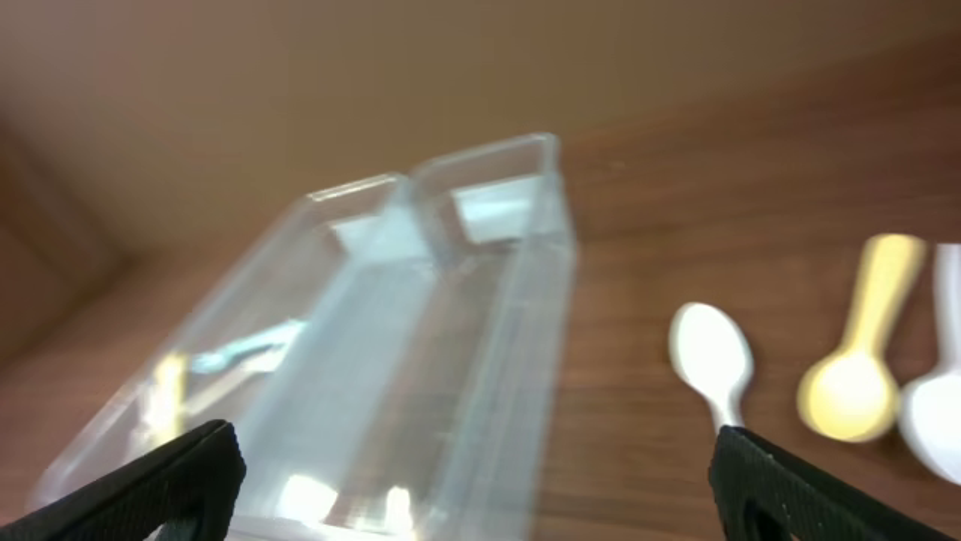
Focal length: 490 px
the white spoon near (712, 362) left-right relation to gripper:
right
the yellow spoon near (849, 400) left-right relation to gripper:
right
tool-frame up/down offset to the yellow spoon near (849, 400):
down: 7.9 centimetres
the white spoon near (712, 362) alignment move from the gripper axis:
right: 13.2 centimetres and down: 9.1 centimetres
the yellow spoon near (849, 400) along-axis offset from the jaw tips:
11.0 centimetres
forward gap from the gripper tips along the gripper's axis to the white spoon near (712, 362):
15.6 centimetres
